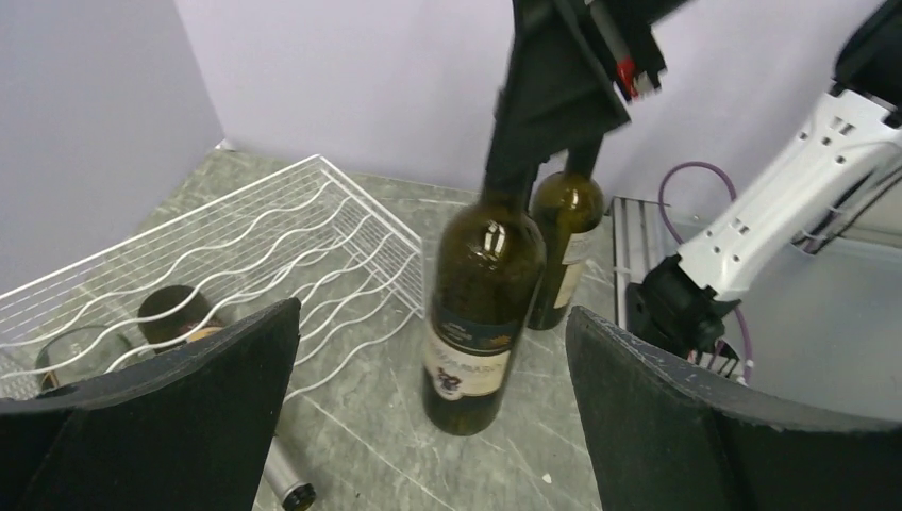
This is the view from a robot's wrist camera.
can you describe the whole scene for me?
a dark wine bottle with a pale label is in the middle, with a black gripper at its neck and another bottle behind it. a white wire rack with wavy bars sits on a grey surface to the left, and a white and black robot arm is on the right. pale walls fill the background.
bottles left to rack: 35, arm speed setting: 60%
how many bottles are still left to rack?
35 bottles
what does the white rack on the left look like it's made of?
it looks like it's made of white-coated metal wire.
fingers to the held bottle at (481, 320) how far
around 171 mm
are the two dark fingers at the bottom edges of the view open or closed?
they're open, with a wide gap between them.
